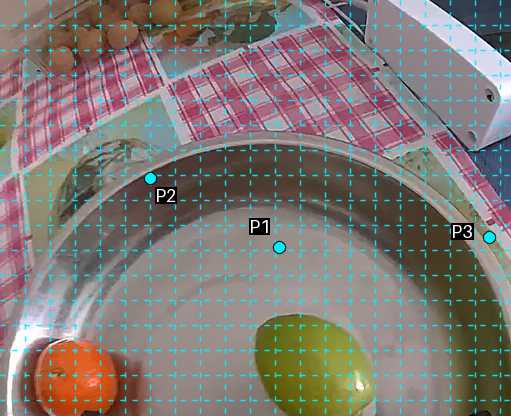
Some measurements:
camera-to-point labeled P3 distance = 0.182 metres.
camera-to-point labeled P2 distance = 0.199 metres.
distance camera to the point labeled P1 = 0.198 metres.
